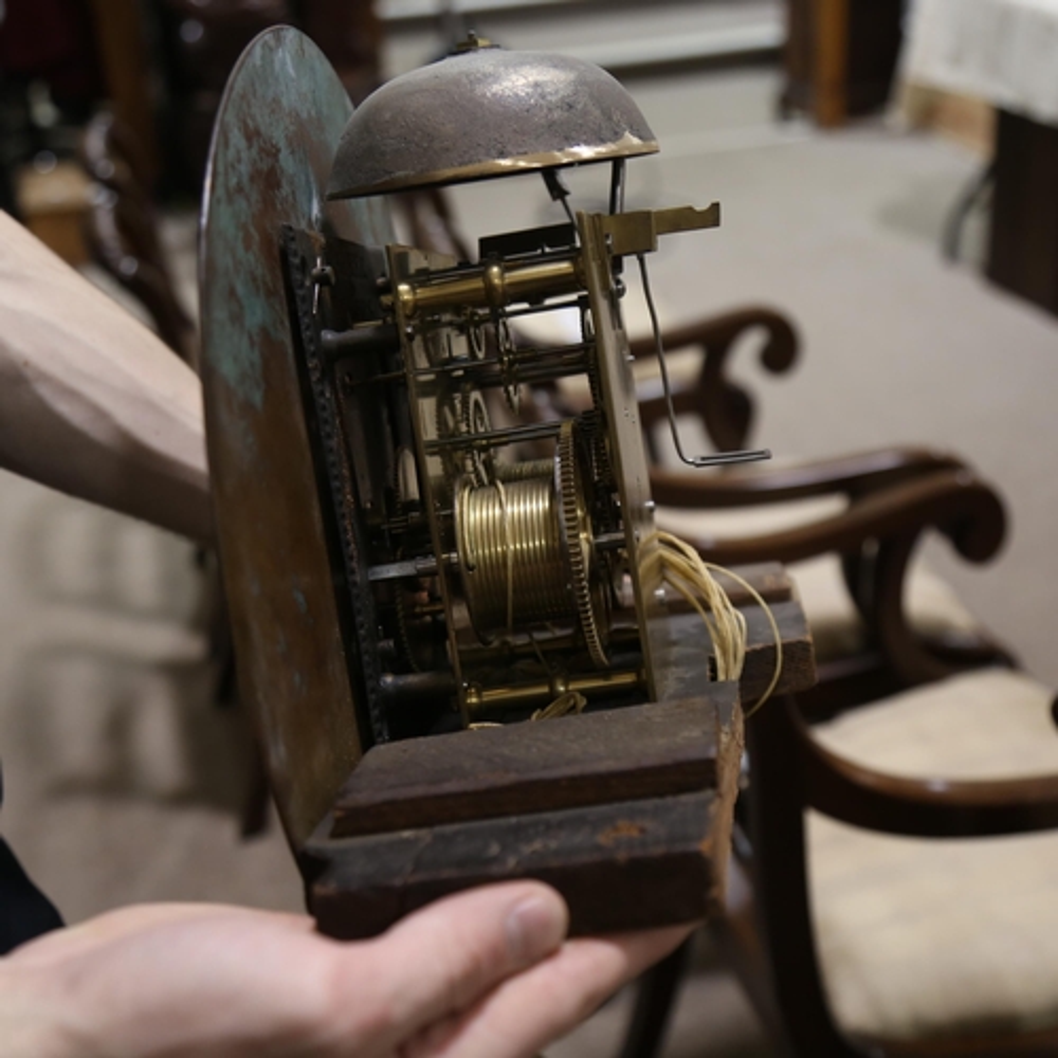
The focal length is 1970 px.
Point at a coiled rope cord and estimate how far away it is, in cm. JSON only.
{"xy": [714, 606], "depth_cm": 72.9}
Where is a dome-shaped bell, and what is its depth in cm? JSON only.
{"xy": [485, 123], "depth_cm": 64.5}
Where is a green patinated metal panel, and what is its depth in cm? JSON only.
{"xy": [269, 415], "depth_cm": 64.0}
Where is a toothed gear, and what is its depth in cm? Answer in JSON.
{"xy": [578, 542], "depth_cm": 68.1}
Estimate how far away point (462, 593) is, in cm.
71.2
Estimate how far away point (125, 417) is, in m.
0.762
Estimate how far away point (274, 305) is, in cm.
65.5
